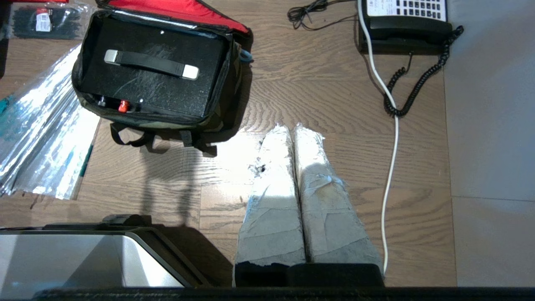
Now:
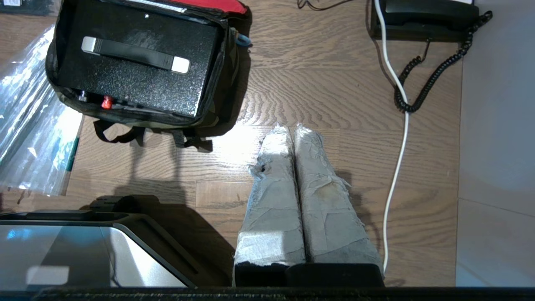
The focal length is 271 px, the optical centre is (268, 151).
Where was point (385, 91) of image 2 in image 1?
[375, 98]
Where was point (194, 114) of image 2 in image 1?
[201, 114]
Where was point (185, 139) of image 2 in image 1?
[192, 140]
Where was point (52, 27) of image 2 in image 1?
[77, 47]
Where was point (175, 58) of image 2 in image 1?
[186, 66]
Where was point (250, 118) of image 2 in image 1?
[252, 124]
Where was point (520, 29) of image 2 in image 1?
[486, 37]
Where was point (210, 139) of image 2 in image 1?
[215, 145]
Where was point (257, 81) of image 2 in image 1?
[258, 92]
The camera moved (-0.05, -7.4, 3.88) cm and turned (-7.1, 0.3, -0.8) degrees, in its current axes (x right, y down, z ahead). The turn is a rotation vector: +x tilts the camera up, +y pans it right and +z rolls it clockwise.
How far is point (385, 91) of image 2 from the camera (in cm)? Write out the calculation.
Match in image 1: (375, 98)
Lens distortion: small
Corrected for the turn = (375, 98) rotated by (7.1, -0.3, 0.8) degrees = (378, 64)
Disparity in y = 64 - 91 = -27 px
Pixels from centre = 64 - 151 = -87 px
Depth = (focal length × move down - pixels from centre × move ahead) / disparity = (271 × (-7.4) - (-87) × 3.88) / (-27) = (-2005.4 - (-337.56)) / (-27) = -1667.84 / (-27) = 61.8 cm
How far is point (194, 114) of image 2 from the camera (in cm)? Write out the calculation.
Match in image 1: (201, 114)
Lens distortion: small
Corrected for the turn = (201, 114) rotated by (7.1, -0.3, 0.8) degrees = (199, 78)
Disparity in y = 78 - 114 = -36 px
Pixels from centre = 78 - 151 = -73 px
Depth = (focal length × move down - pixels from centre × move ahead) / disparity = (271 × (-7.4) - (-73) × 3.88) / (-36) = (-2005.4 - (-283.24)) / (-36) = -1722.16 / (-36) = 47.8 cm
